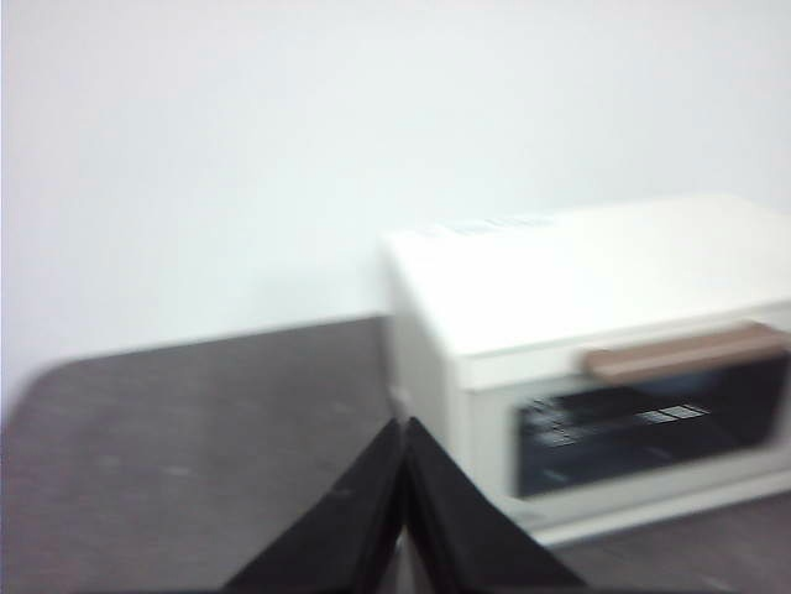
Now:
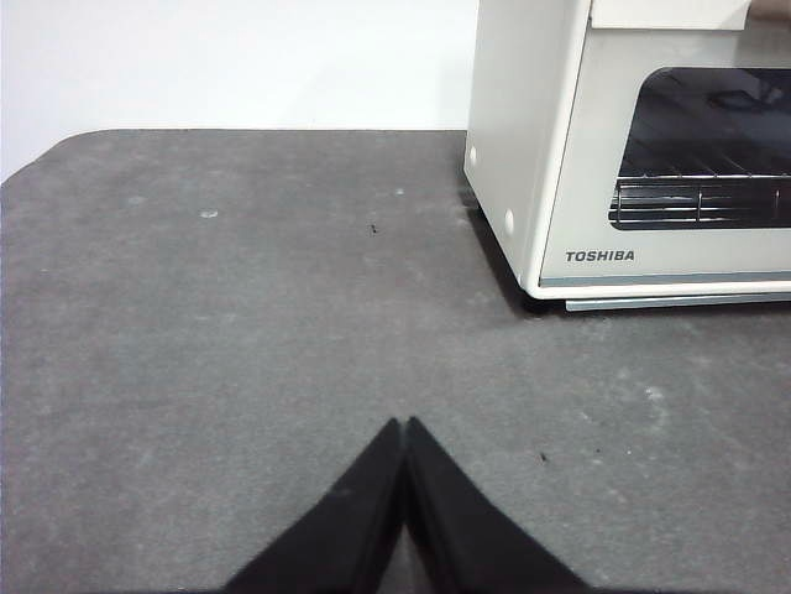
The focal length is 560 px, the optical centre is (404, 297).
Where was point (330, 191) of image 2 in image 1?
[281, 416]
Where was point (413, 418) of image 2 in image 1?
on the gripper
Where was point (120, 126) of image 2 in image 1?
[78, 358]
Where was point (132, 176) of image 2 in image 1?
[98, 425]
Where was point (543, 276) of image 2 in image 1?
hidden
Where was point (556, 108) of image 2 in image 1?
[452, 436]
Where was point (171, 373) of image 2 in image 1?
out of view
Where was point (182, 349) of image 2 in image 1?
out of view
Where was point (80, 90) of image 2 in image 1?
[39, 334]
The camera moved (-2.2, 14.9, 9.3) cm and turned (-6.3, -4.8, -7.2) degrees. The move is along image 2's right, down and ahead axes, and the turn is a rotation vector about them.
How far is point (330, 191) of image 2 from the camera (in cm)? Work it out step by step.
Same point in image 1: (281, 416)
Lens distortion: small
Without the rotation = (281, 416) rotated by (6.3, 4.8, 7.2) degrees = (321, 339)
Shift in y = 339 − 191 = 148 px
Pixels from centre = 339 − 297 = 42 px
Depth = (focal length × move down − pixels from centre × move ahead) ÷ shift = (560 × 14.9 − 42 × 9.3) ÷ 148 = (8344 − 390.6) ÷ 148 = 7953.4 ÷ 148 = 53.7 cm
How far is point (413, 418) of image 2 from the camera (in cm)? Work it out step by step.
Same point in image 1: it moves with the camera, so can't triangulate
Estimated depth ≈ 28.3 cm
